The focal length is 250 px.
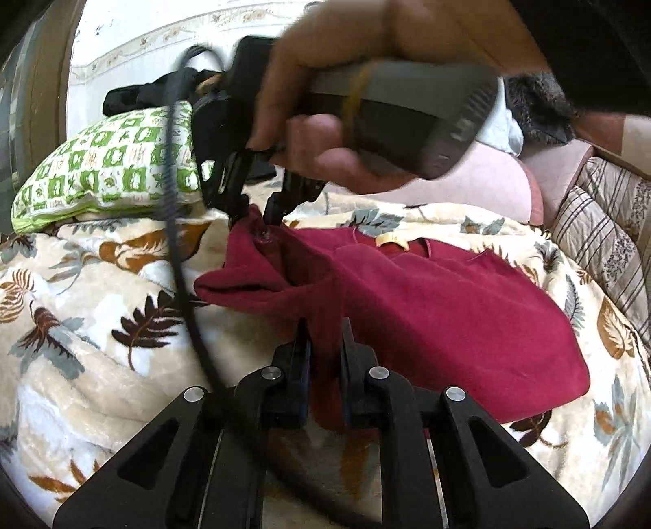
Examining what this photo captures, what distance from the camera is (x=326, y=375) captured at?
10.4cm

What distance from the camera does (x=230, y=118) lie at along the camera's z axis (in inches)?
4.75

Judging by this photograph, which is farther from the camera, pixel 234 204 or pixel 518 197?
pixel 518 197

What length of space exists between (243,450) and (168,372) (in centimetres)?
13.3

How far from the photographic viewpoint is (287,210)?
0.752 feet

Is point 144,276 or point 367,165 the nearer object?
point 367,165

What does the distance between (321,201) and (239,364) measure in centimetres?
31.9

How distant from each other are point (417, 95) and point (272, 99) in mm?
60

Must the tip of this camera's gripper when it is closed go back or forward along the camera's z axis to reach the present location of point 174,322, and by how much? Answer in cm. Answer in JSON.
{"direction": "forward", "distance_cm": 5.7}

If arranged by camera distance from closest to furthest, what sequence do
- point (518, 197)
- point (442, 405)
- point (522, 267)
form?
point (442, 405) < point (522, 267) < point (518, 197)

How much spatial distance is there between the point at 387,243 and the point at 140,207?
37.0 centimetres

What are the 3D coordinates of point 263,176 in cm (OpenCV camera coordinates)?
(-10.5, -15.7, 41.3)

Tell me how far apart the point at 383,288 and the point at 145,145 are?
0.381 m

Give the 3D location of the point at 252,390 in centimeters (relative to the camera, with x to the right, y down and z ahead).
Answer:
(-2.3, 4.1, 7.4)

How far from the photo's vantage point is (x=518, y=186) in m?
0.446

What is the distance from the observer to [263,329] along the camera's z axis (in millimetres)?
196

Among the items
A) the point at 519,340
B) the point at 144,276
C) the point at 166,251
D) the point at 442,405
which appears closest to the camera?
the point at 442,405

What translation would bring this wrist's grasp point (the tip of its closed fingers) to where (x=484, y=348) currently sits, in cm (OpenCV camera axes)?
(14.2, 3.7, 4.7)

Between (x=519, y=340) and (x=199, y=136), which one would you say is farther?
(x=519, y=340)

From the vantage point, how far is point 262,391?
74mm

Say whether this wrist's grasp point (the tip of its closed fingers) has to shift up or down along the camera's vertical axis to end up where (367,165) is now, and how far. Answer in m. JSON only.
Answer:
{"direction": "up", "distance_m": 0.069}

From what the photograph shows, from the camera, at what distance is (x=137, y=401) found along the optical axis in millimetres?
110

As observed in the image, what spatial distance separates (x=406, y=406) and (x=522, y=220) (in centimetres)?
61.1

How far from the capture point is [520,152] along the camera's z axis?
567 mm

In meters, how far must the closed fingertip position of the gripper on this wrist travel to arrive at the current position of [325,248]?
0.171

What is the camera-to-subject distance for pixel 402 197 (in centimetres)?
43.6

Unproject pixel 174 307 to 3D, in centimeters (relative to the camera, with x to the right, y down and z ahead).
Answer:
(-13.6, 3.8, 20.0)
